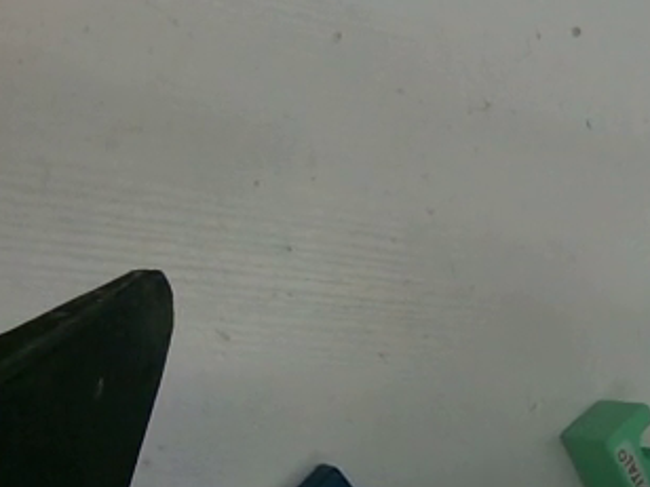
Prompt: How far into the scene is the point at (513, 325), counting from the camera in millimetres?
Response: Roughly 361mm.

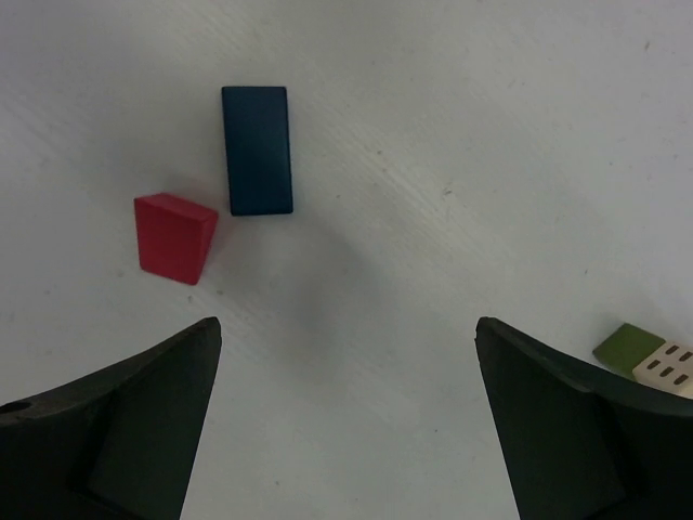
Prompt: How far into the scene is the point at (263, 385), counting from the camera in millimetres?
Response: Roughly 236mm.

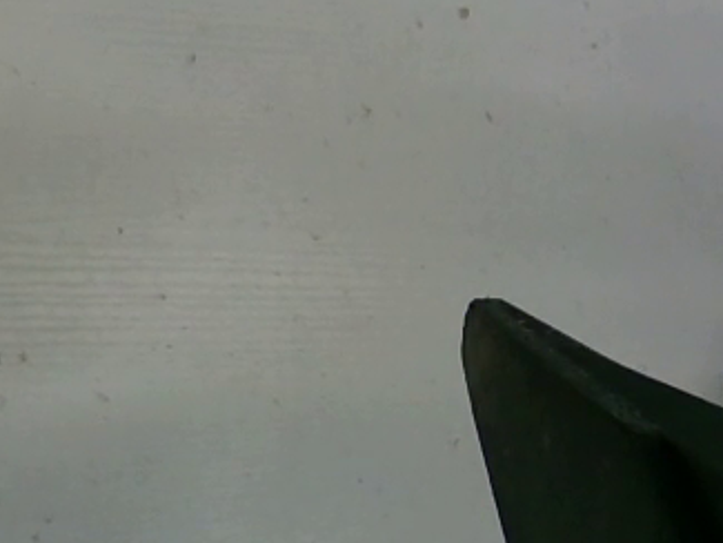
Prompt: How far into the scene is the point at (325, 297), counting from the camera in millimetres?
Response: Roughly 338mm.

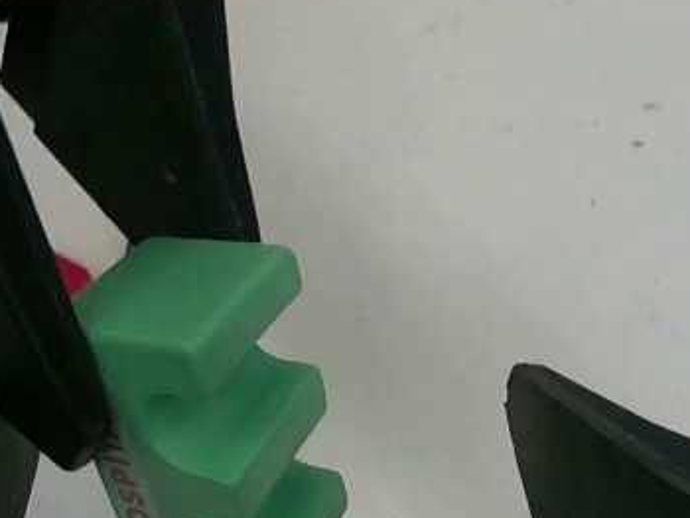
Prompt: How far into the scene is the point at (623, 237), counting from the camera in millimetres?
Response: Roughly 398mm.

